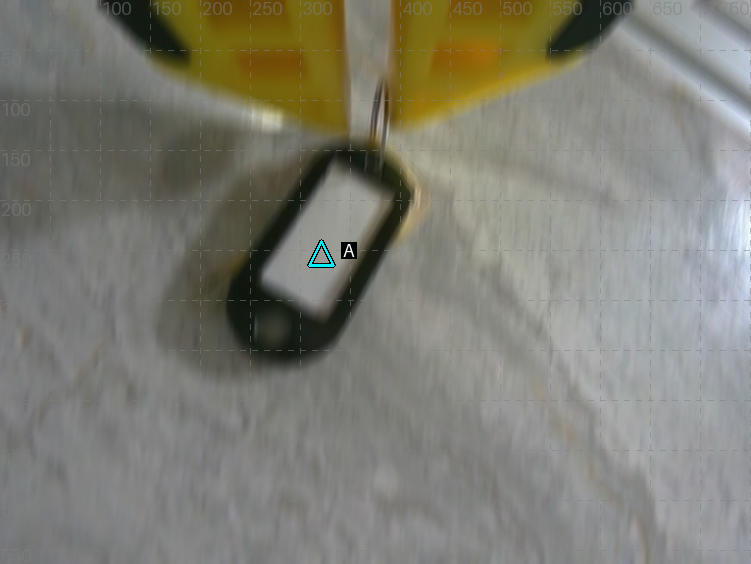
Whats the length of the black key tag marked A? 48 mm
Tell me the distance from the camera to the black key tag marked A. 87 mm
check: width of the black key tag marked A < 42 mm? Yes
